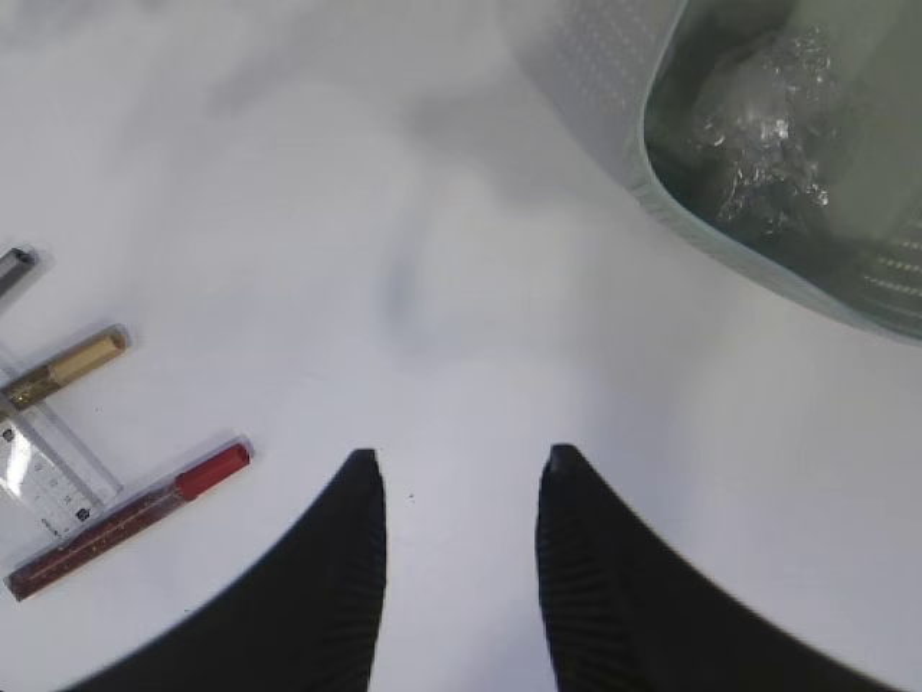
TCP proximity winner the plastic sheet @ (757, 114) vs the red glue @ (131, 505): the plastic sheet
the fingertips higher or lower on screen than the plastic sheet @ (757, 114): lower
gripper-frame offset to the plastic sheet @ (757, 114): 12.7 cm to the right, 2.9 cm up, 19.6 cm forward
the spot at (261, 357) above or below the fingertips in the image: above
